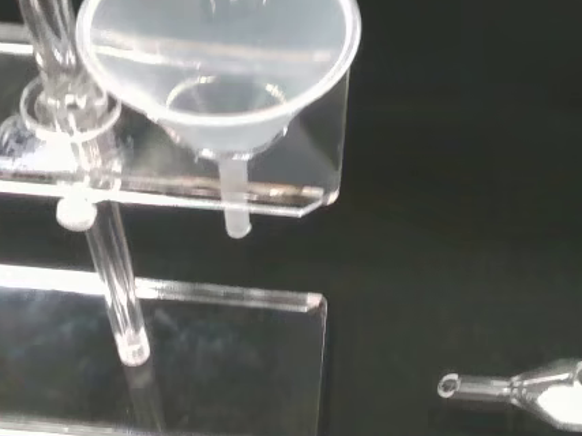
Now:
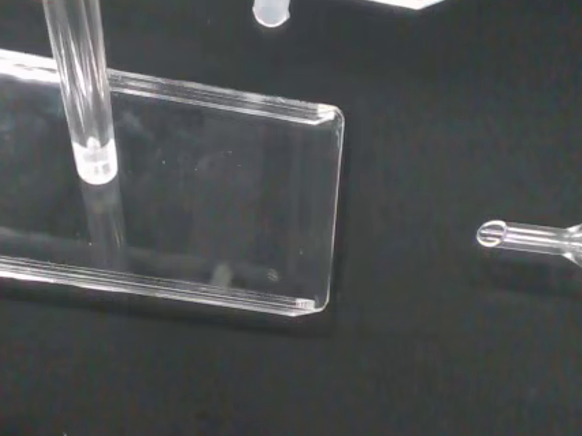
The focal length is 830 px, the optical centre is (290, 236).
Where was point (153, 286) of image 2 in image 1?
out of view
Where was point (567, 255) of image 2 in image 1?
[513, 400]
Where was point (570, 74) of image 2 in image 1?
[512, 256]
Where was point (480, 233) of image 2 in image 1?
[440, 386]
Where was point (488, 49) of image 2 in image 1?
[443, 242]
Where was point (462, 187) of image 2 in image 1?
[426, 350]
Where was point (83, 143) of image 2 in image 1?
[122, 335]
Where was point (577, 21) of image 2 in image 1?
[516, 215]
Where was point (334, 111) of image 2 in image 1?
[319, 298]
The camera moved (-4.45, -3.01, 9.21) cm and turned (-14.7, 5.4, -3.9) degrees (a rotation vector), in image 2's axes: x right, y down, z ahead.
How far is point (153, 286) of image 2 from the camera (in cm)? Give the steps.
In image 1: out of view, so can't triangulate
Estimated depth ≈ 32.4 cm
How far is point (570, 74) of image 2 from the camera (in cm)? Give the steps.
In image 1: (512, 256)
Lens distortion: small
With the camera's turn undone = (512, 256) rotated by (14.7, -5.4, 3.9) degrees = (440, 54)
Shift in x = 440 − 570 = -130 px
Pixels from centre = 440 − 290 = 150 px
Depth = (focal length × move right − pixels from centre × move ahead) / shift = (830 × (-4.45) − 150 × 9.21) / (-130) = (-3693.5 − 1381.5) / (-130) = -5075 / (-130) = 39.0 cm
